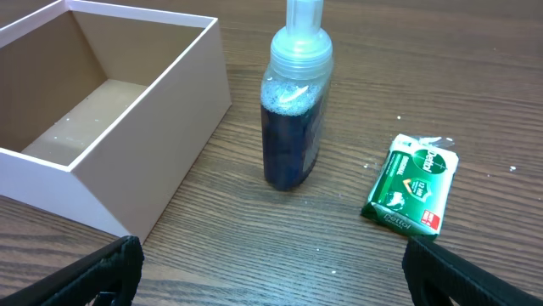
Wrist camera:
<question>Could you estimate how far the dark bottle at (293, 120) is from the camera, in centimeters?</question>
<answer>around 18 centimeters</answer>
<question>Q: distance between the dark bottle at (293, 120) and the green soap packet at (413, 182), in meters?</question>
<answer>around 0.12 meters</answer>
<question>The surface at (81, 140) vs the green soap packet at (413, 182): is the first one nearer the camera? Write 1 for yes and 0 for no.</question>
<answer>0</answer>
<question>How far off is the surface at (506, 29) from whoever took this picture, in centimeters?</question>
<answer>around 45 centimeters</answer>
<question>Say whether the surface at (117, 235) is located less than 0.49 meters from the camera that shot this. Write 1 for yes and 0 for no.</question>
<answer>1</answer>
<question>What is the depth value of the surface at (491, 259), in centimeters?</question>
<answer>around 21 centimeters</answer>
